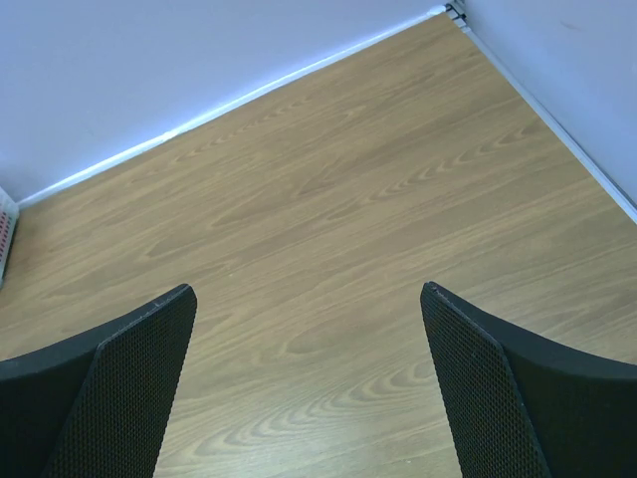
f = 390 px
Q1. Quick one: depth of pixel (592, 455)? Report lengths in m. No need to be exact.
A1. 0.06 m.

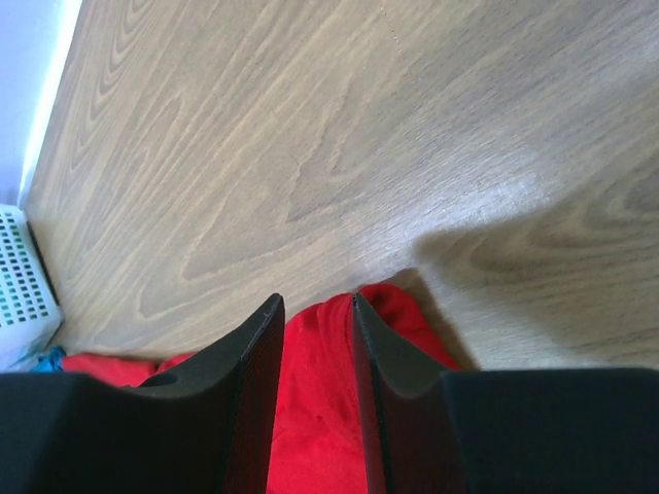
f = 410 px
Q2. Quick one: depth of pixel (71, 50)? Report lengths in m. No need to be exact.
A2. 0.35 m.

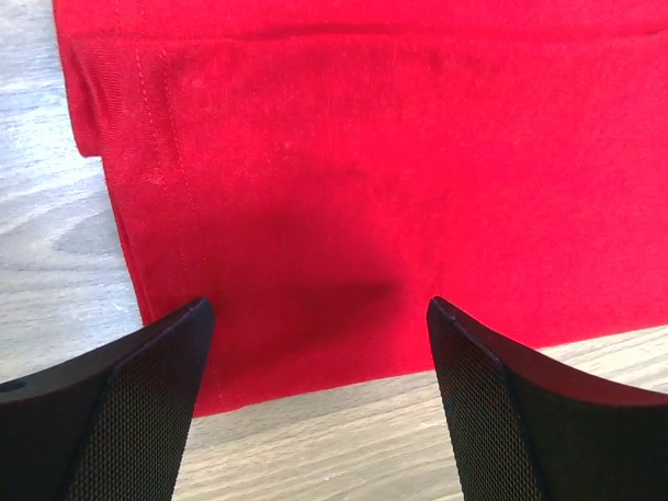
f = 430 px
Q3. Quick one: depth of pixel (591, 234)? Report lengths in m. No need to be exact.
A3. 0.17 m.

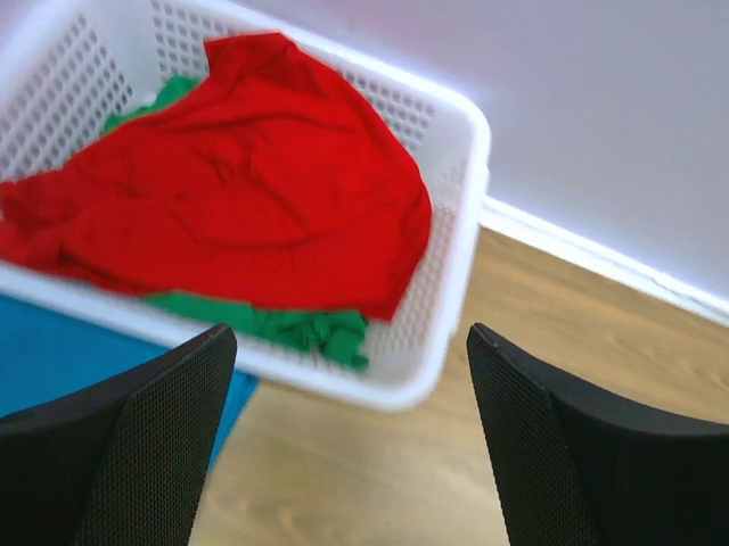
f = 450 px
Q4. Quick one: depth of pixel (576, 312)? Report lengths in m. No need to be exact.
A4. 0.45 m.

